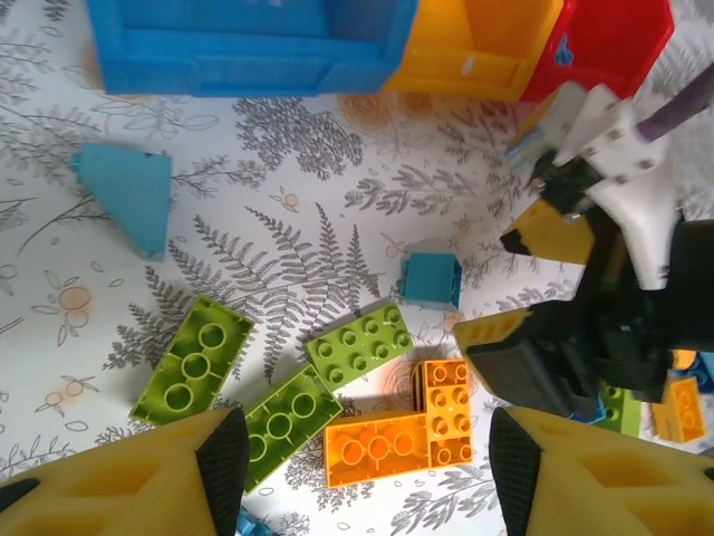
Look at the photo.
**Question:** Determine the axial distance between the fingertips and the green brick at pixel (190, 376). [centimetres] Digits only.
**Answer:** 9.4

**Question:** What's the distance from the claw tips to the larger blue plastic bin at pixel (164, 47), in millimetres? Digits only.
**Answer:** 189

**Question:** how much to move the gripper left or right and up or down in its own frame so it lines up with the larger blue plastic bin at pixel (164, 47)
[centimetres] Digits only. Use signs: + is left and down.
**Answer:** [9.1, -7.7]

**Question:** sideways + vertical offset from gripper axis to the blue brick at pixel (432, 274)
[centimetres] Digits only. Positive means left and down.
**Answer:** [-4.2, 5.0]

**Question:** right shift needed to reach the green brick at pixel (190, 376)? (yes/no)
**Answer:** No.

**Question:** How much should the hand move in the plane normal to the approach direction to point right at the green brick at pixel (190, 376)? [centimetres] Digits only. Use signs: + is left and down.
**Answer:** [8.4, 6.5]

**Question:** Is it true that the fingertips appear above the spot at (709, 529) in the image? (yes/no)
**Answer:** Yes.

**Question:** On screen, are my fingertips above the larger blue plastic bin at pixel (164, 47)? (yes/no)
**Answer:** No.

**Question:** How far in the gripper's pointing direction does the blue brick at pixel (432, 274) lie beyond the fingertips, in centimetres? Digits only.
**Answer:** 17.4

